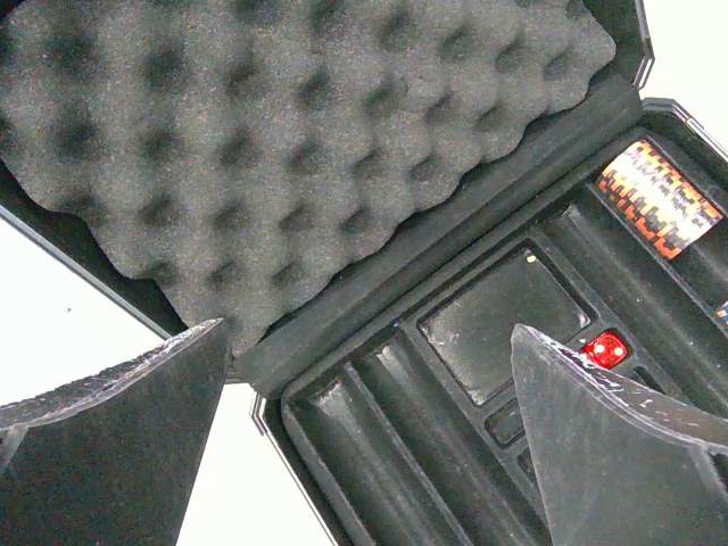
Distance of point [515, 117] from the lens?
Estimated at 29.0 cm.
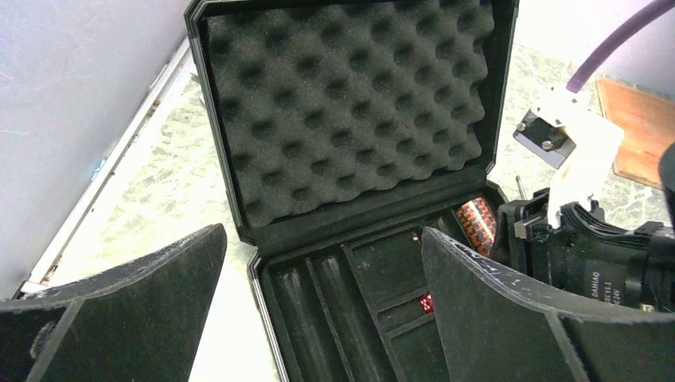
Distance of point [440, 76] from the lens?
Estimated at 36.7 cm.
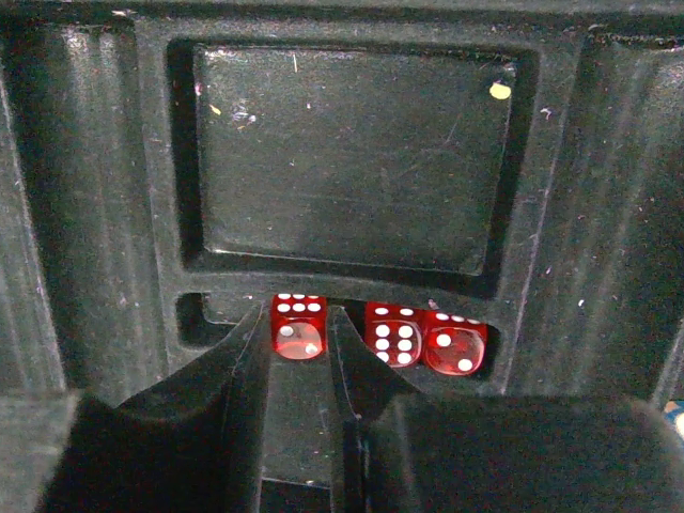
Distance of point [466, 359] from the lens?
Estimated at 14.3 cm.
